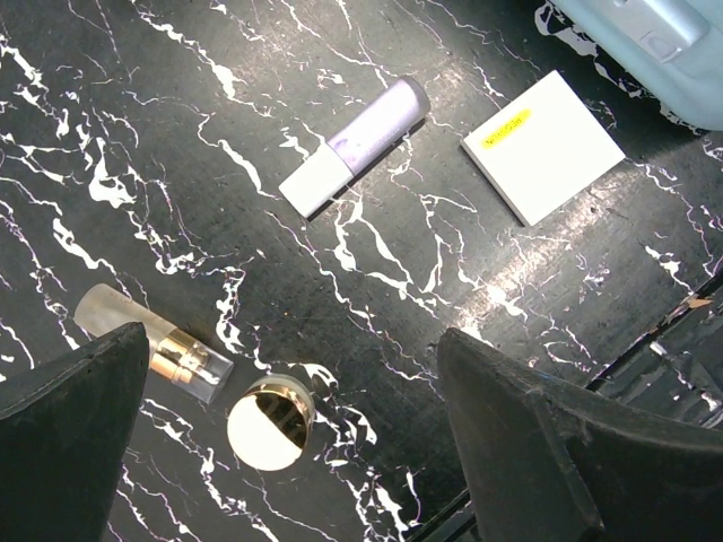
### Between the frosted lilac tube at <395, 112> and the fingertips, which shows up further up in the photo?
The frosted lilac tube at <395, 112>

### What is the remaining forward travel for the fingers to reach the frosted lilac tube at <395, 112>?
21.1 centimetres

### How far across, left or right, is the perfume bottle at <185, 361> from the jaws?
7.8 centimetres to the left

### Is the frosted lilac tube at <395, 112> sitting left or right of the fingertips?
Right

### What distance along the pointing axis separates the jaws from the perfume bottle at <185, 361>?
9.3 centimetres

